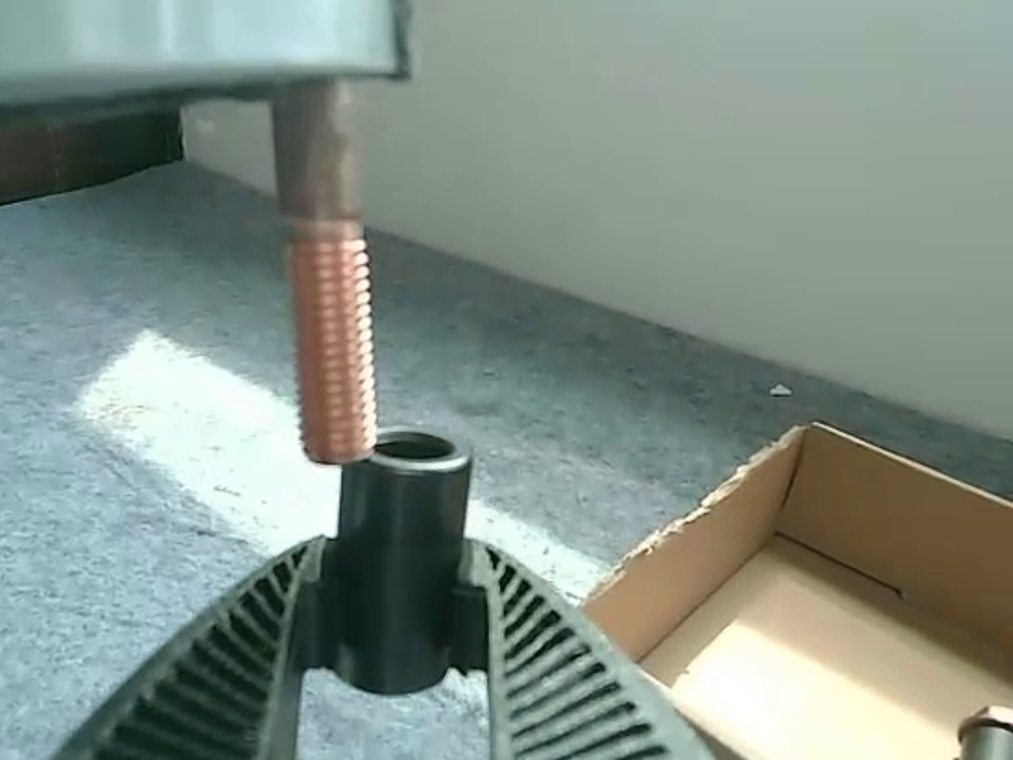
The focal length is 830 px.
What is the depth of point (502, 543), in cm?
32.6
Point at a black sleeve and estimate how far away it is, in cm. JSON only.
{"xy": [401, 552], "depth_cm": 11.1}
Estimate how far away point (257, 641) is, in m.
0.10
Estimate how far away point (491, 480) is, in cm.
36.1
